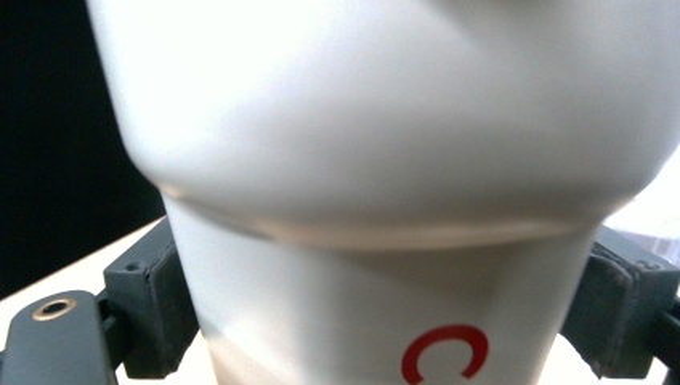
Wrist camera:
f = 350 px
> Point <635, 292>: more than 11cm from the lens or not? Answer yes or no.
No
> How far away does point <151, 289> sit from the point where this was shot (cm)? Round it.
Estimated at 7cm.
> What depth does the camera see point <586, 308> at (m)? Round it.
I'd estimate 0.07m.
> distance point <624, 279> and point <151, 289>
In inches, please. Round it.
Approximately 4in.
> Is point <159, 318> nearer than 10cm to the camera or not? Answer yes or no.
Yes
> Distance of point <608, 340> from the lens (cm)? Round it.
The depth is 7cm.
